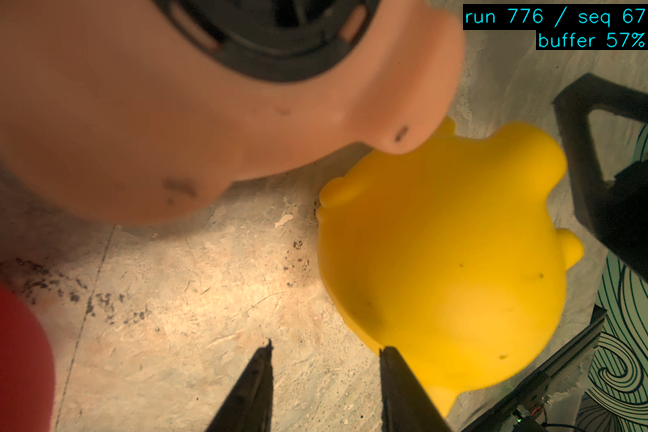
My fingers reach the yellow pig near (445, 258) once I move 1.7 inches to the right, 1.2 inches up and 0.6 inches forward.
